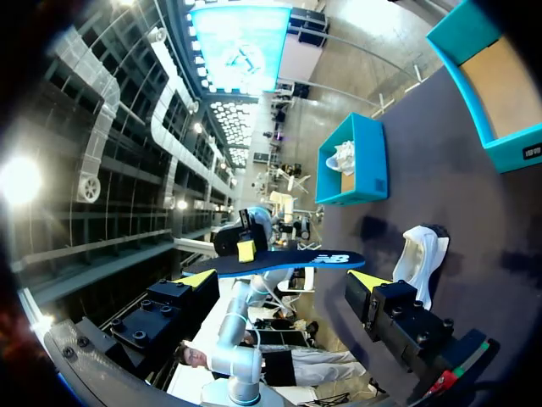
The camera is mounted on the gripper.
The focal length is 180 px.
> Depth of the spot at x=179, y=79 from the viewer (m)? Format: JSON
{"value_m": 3.68}
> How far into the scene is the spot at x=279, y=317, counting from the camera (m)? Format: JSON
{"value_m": 3.71}
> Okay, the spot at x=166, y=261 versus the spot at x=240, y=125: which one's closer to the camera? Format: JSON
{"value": "spot at x=166, y=261"}
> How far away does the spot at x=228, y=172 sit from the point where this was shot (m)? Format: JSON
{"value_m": 7.28}
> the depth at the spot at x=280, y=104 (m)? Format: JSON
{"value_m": 6.62}
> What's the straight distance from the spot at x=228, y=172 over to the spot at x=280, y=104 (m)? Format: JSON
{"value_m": 3.67}
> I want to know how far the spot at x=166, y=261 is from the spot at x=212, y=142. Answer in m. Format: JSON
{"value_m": 5.13}
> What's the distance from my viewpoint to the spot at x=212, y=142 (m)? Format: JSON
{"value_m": 6.82}
